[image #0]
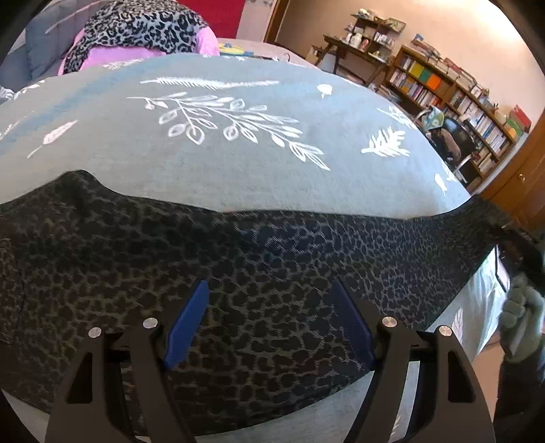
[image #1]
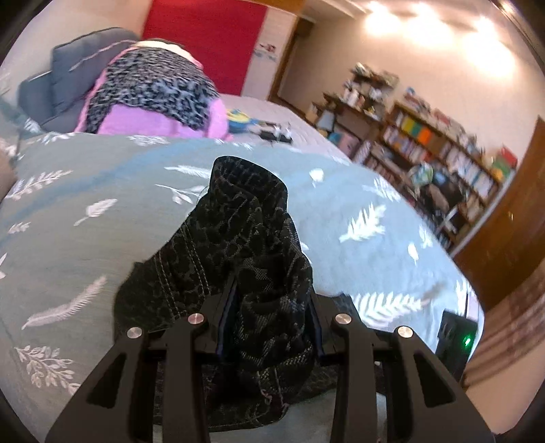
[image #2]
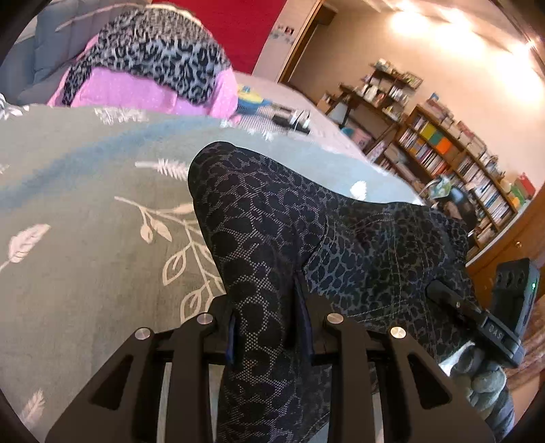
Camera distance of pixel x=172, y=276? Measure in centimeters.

Approx. 20 cm.

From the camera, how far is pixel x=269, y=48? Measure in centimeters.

Approx. 243 cm.

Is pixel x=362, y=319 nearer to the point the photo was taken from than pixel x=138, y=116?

Yes.

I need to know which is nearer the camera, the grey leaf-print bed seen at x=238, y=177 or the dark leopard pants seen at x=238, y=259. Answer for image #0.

The dark leopard pants.

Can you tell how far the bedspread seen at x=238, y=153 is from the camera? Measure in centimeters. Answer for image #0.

Approx. 25 cm.

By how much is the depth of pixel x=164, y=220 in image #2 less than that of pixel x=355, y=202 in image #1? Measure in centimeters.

42 cm.

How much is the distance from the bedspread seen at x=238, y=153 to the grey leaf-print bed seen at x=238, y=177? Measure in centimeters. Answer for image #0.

Approx. 4 cm.

